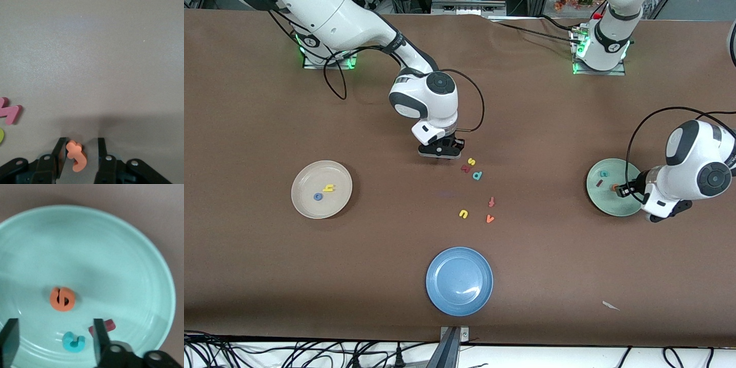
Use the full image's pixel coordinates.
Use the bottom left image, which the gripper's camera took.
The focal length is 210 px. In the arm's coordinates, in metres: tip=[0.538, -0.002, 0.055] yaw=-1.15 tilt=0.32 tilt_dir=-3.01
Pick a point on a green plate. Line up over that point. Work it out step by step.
Green plate: pixel (28, 251)
Going straight down, the gripper lands at: (63, 287)
Error right in the image ~ -0.033 m
Error up in the image ~ 0.039 m
Image right, in the arm's axes = (cos(yaw), sin(yaw)) = (cos(-1.15), sin(-1.15)) = (0.408, -0.913)
Image up, in the arm's axes = (-sin(yaw), cos(yaw)) = (0.913, 0.408)
Move = error right * image right + error up * image up = -0.033 * (0.408, -0.913) + 0.039 * (0.913, 0.408) = (0.022, 0.046) m
Target = tip + move = (0.538, -0.002) + (0.022, 0.046) = (0.560, 0.044) m
Distance to move = sqrt(0.022**2 + 0.046**2) = 0.051 m
Lined up to begin with (within 0.02 m)? 0.051 >= 0.02, so no
